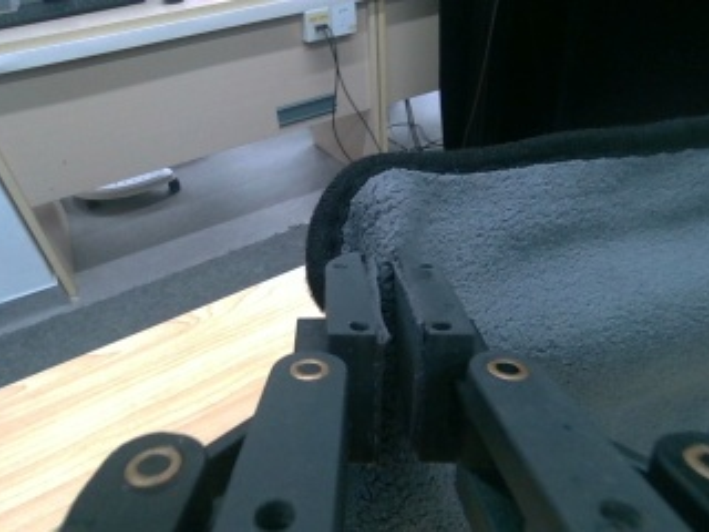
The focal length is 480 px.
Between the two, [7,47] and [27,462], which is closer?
[27,462]

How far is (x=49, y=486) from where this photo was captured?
13.67 inches

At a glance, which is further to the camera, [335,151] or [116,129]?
[335,151]

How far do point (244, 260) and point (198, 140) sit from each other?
0.396 m

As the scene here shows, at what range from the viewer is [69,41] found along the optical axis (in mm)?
1119

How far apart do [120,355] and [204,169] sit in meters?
1.760

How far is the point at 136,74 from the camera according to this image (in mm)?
1249

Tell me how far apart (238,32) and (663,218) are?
4.613 ft

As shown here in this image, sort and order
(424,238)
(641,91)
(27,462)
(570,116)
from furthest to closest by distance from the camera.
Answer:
(570,116)
(641,91)
(27,462)
(424,238)

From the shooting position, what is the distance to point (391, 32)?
1.570m

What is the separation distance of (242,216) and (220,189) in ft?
0.826

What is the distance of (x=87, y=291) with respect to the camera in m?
1.461

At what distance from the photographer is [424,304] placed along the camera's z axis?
87 millimetres

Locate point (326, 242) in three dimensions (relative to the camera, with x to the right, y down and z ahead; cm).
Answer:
(-0.7, -0.6, 12.6)

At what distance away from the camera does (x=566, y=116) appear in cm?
145.8

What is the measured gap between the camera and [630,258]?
131 mm

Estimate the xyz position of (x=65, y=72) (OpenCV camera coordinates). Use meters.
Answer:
(-0.728, -0.488, 1.163)

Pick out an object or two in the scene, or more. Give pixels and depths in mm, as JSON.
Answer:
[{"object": "fuzzy grey cloth", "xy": [612, 267], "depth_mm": 132}]
